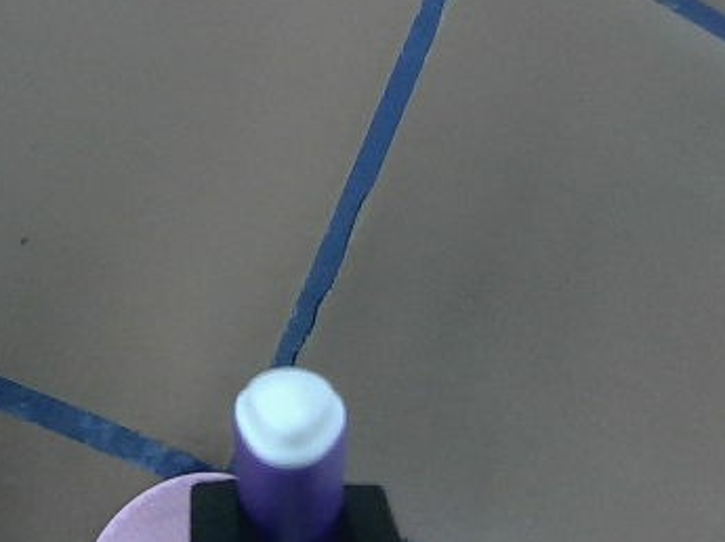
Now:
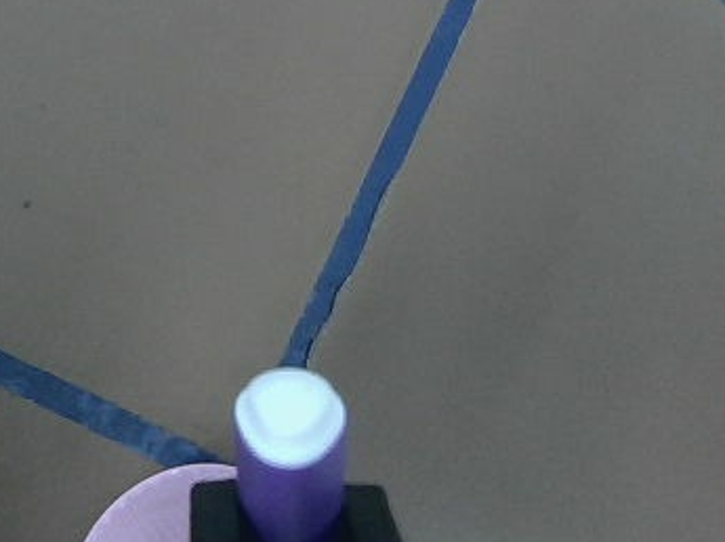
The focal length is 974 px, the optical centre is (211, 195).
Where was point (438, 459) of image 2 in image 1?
[417, 457]
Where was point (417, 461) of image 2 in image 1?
[397, 460]
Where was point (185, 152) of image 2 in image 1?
[169, 183]
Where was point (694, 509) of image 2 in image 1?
[657, 490]
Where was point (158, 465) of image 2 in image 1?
[158, 476]
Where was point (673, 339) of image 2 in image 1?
[633, 333]
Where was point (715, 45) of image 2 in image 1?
[665, 53]
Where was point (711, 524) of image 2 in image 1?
[673, 503]
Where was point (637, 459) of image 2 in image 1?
[603, 446]
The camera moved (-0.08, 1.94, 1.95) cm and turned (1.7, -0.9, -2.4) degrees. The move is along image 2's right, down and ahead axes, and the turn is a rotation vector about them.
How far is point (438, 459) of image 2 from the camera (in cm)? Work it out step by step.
Match in image 1: (417, 457)
Lens distortion: small
Corrected for the turn = (417, 457) rotated by (-1.7, 0.9, 2.4) degrees = (423, 498)
Parallax in y = 498 - 459 = 39 px
Pixels from centre = 498 - 195 = 303 px
Depth = (focal length · move down - pixels from centre · move ahead) / parallax = (974 · 1.94 - 303 · 1.95) / 39 = (1889.56 - 590.85) / 39 = 1298.71 / 39 = 33.3 cm
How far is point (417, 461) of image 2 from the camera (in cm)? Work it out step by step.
Match in image 1: (397, 460)
Lens distortion: small
Corrected for the turn = (397, 460) rotated by (-1.7, 0.9, 2.4) degrees = (403, 500)
Parallax in y = 500 - 461 = 39 px
Pixels from centre = 500 - 195 = 305 px
Depth = (focal length · move down - pixels from centre · move ahead) / parallax = (974 · 1.94 - 305 · 1.95) / 39 = (1889.56 - 594.75) / 39 = 1294.81 / 39 = 33.2 cm
